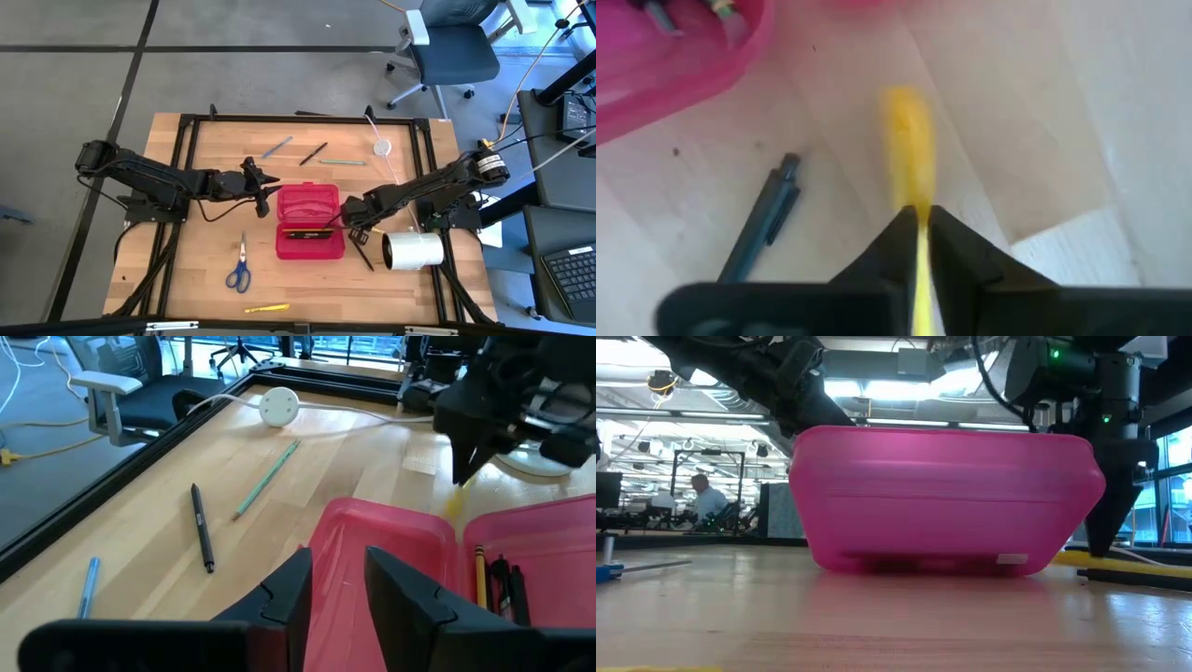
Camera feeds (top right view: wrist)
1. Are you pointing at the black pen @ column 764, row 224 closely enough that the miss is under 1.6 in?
no
